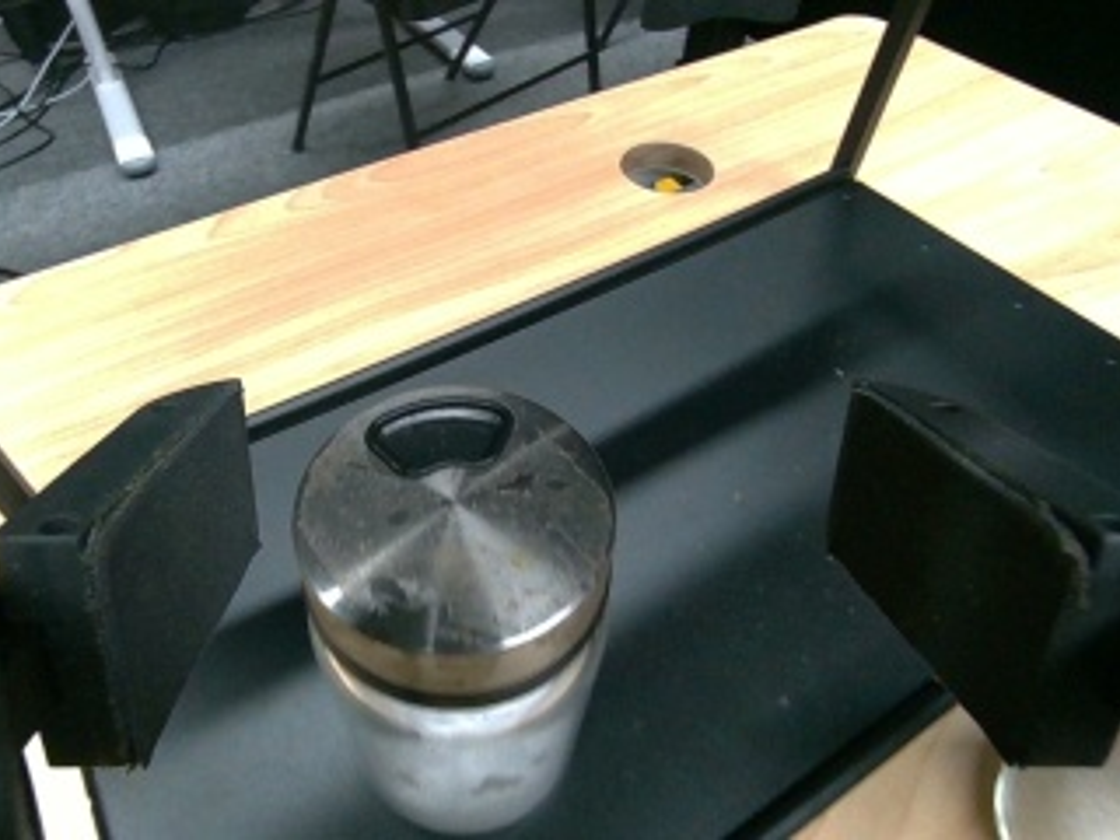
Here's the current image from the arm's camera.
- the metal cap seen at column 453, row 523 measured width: 5 cm
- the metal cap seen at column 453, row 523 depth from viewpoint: 12 cm
